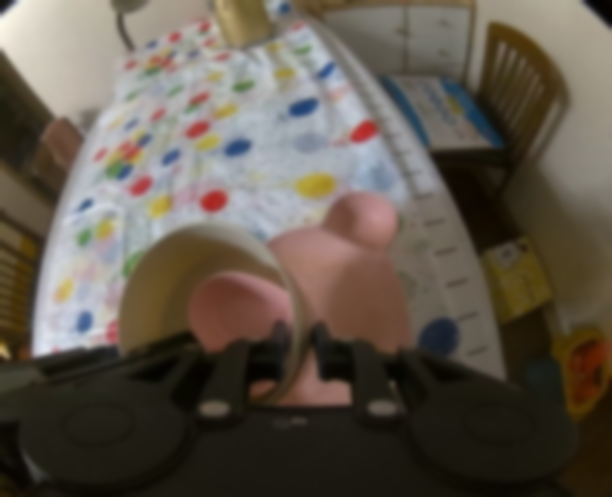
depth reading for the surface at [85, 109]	946 millimeters.
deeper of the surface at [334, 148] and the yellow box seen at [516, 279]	The yellow box seen at [516, 279].
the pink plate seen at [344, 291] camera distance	262 millimeters.
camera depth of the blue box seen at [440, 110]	763 millimeters.
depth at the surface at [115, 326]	340 millimeters.
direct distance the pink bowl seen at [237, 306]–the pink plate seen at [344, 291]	121 millimeters.
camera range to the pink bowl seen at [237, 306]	170 millimeters.
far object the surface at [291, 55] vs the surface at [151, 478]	The surface at [291, 55].
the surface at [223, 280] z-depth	165 millimeters.
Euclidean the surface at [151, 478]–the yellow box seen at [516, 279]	1141 millimeters.
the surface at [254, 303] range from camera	170 millimeters.
